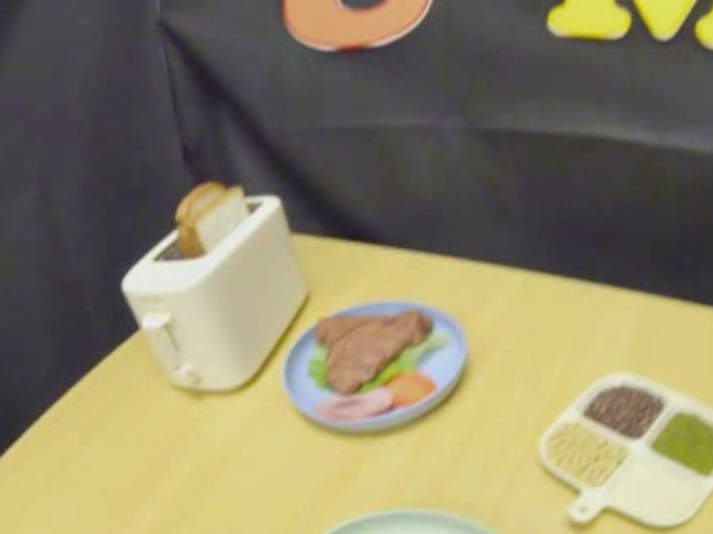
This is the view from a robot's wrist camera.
- Between the point at (558,106) and the point at (162,170), how much farther out is the latter? (Unit: centimeters) Format: JSON
- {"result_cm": 33.0}
- For the table near (140,521) and the point at (262,349), which is farther from the camera? Format: JSON
- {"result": "point at (262,349)"}
- Length of the straight line joining the table near (140,521) and the point at (427,164)? (Unit: centimeters) Format: JSON
- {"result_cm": 71.0}
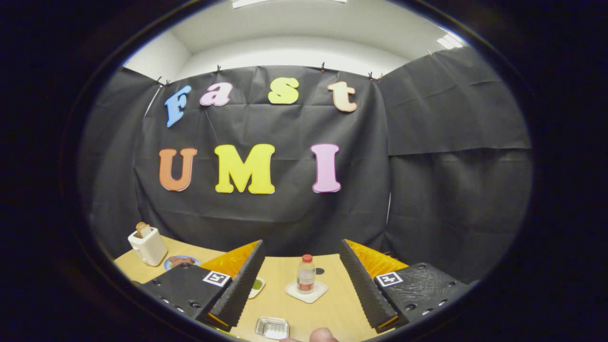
- For the point at (350,96) and the point at (243,135), which is farther from the camera? Format: JSON
- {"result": "point at (350,96)"}
- Length of the straight line joining the point at (330,206) and the point at (302,150)? (Unit: centimeters) Format: JSON
- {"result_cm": 43.0}
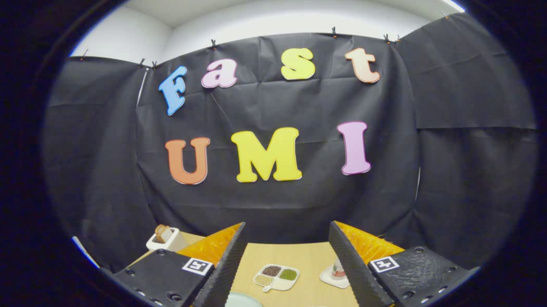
- For the wooden table near (308,257) and the point at (337,145), which is farther from the camera? Format: JSON
- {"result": "point at (337,145)"}
- Length of the straight line joining the point at (257,134) and the wooden table near (308,257)? (Unit: centimeters) Format: JSON
- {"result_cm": 76.2}
